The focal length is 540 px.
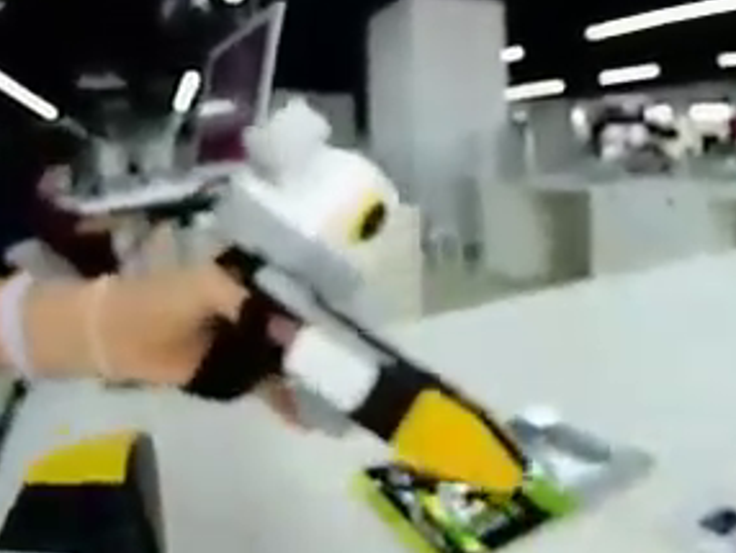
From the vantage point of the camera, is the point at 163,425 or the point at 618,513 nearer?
the point at 618,513

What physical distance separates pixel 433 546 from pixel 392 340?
358 mm

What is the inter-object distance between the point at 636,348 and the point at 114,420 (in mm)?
496

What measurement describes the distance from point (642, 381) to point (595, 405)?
6.1 centimetres

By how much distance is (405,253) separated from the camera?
2238 mm

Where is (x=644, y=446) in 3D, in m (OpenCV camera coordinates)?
(0.180, 0.121, 0.324)

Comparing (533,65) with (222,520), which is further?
(533,65)

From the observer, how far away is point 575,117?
4657 mm

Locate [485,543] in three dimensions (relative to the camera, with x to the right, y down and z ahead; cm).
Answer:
(5.4, 14.2, 25.8)

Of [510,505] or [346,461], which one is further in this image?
[346,461]

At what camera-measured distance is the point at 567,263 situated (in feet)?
11.749

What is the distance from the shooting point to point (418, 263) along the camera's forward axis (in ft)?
7.443

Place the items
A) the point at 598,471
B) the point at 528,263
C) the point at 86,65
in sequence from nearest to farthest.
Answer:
1. the point at 598,471
2. the point at 528,263
3. the point at 86,65

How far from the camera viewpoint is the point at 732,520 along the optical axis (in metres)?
0.225

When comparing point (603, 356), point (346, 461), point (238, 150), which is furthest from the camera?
point (238, 150)

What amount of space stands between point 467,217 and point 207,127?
3.761 m

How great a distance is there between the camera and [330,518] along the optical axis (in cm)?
30.1

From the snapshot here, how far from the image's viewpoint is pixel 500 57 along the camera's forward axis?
4492mm

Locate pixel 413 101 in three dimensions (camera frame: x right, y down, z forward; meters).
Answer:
(0.348, -1.438, 4.340)

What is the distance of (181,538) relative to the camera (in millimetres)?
280

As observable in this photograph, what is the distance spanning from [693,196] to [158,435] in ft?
8.874

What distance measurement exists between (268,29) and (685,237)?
8.082 ft

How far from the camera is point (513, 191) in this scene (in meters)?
3.725
